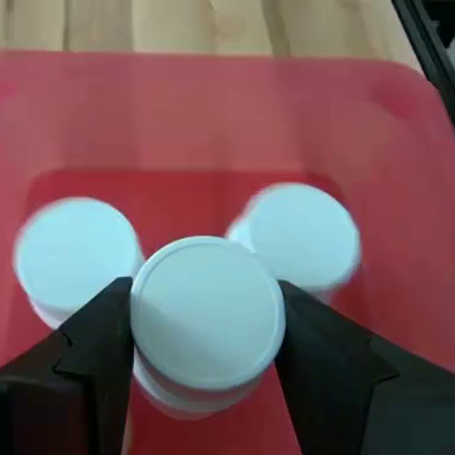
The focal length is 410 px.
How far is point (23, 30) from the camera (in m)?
0.257
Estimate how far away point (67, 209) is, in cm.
12.4
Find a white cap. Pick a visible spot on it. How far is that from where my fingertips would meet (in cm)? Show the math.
Where the fingertips would meet: at (208, 302), depth ~ 11.0 cm
White cap: at (76, 248), depth ~ 11.8 cm
Forward = object depth - fingertip depth = 11.8 - 11.0 = 0.8 cm
Right of the fingertips ~ -3.7 cm
Down from the fingertips ~ -1.4 cm
Distance = sqrt(forward**2 + right**2 + down**2) = sqrt(0.8**2 + (-3.7)**2 + (-1.4)**2) = 4.0 cm
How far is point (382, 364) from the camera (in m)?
0.063
